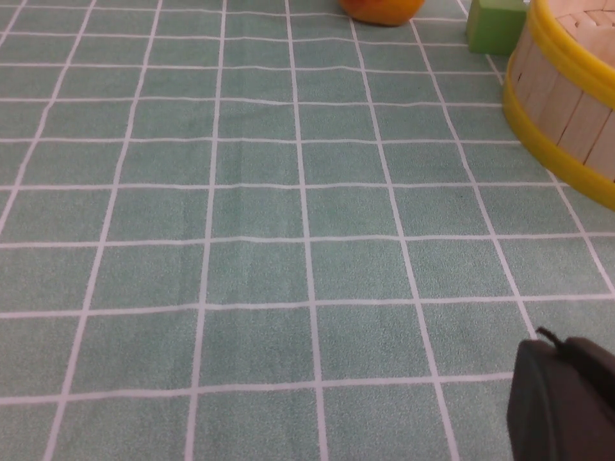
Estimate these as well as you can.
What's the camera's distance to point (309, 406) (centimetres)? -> Point (309, 406) sits about 22.3 cm away.
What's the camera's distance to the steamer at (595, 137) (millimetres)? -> It's roughly 302 mm from the lens.
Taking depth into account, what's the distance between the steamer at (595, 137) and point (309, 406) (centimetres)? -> 20.7 cm
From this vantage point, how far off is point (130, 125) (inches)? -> Depth: 13.5 in.
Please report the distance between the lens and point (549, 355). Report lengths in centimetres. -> Point (549, 355) sits about 10.4 cm away.
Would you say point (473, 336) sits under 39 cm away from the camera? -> yes
